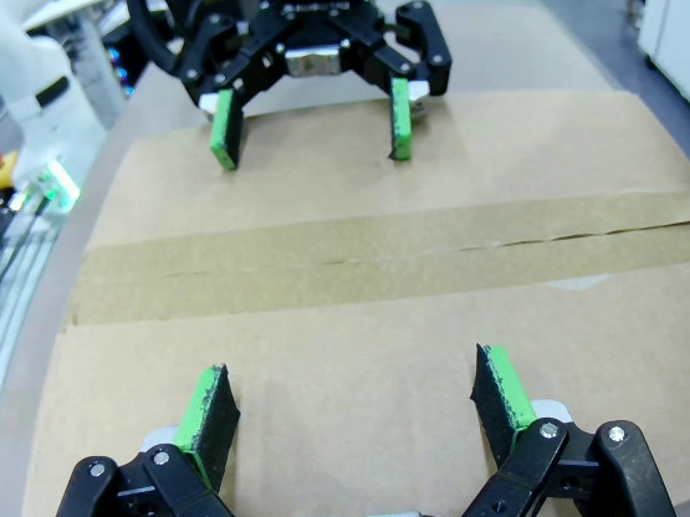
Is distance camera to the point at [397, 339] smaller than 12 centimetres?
No
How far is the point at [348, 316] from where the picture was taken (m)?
The depth of the point at [348, 316] is 0.171 metres.
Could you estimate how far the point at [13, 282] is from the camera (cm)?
The z-distance from the camera to the point at [13, 282] is 52.8 centimetres.
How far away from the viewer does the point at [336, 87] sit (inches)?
From the lens, the point at [336, 87] is about 18.5 inches away.
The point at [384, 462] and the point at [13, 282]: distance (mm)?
The 3D distance between the point at [384, 462] and the point at [13, 282] comes to 630 millimetres.
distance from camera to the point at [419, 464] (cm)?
The estimated depth of the point at [419, 464] from the camera is 13.3 centimetres.
